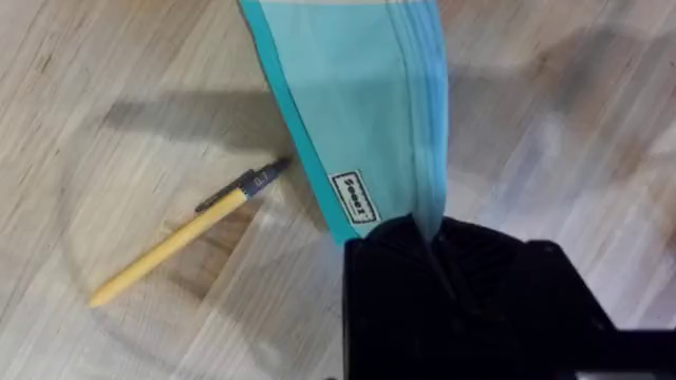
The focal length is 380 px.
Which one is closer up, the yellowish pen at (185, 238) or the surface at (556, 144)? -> yellowish pen at (185, 238)
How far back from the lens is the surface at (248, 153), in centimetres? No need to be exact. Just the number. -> 25
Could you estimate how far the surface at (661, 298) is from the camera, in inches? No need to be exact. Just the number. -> 13
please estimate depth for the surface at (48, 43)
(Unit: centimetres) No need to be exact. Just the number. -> 22
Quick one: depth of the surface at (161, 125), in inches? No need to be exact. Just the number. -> 9
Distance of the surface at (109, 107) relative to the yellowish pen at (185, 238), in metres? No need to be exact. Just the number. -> 0.09
